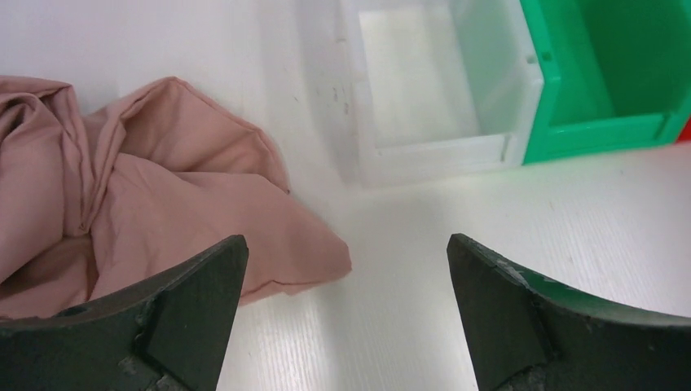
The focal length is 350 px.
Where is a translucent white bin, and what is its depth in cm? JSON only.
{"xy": [447, 73], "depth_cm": 30.5}
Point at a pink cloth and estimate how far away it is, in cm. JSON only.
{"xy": [138, 181], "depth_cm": 23.8}
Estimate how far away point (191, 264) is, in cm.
10.7
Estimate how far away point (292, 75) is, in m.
0.301
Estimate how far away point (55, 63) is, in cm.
29.8
